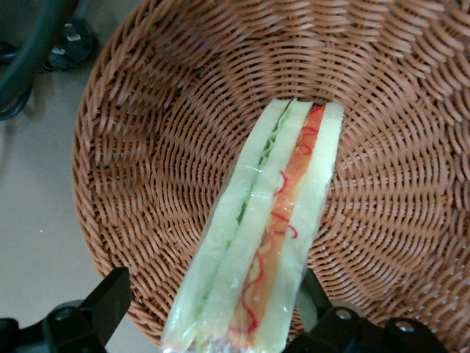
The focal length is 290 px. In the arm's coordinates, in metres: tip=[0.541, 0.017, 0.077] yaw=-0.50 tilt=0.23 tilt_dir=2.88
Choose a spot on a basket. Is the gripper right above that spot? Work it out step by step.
Basket: at (183, 80)
Where the gripper would land: (215, 271)
Offset right in the image ≈ -0.039 m
Offset up in the image ≈ 0.112 m
Image right, in the arm's axes = (cos(yaw), sin(yaw)) = (cos(-0.50), sin(-0.50)) = (0.878, -0.479)
Image up, in the arm's axes = (-sin(yaw), cos(yaw)) = (0.479, 0.878)
Move = offset right × image right + offset up × image up = -0.039 × (0.878, -0.479) + 0.112 × (0.479, 0.878) = (0.019, 0.117) m
Target = tip + move = (0.541, 0.017) + (0.019, 0.117) = (0.560, 0.134) m
Distance to move = √(0.019² + 0.117²) = 0.119 m
Lined up (within 0.02 m)? 0.119 ≥ 0.02, so no
